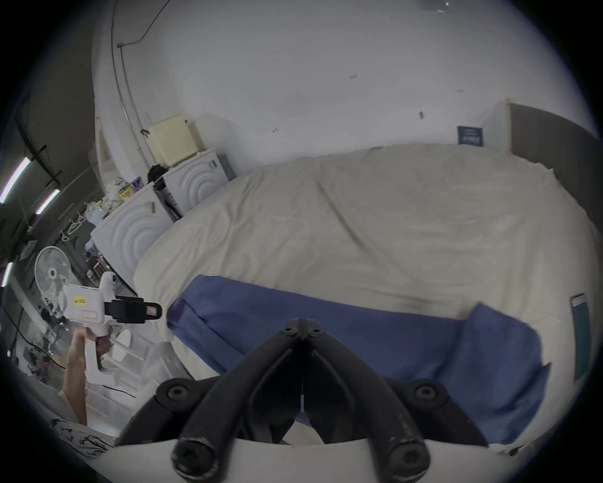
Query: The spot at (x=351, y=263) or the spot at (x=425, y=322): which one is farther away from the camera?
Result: The spot at (x=351, y=263).
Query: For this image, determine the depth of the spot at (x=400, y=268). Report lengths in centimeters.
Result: About 26 centimeters.
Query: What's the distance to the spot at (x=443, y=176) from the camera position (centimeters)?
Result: About 41 centimeters.
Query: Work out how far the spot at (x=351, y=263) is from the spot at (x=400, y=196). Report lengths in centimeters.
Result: About 25 centimeters.
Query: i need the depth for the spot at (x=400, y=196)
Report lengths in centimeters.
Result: About 40 centimeters.
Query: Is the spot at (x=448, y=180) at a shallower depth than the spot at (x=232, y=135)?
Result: Yes.
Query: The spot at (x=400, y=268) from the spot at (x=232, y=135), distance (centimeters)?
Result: About 161 centimeters.
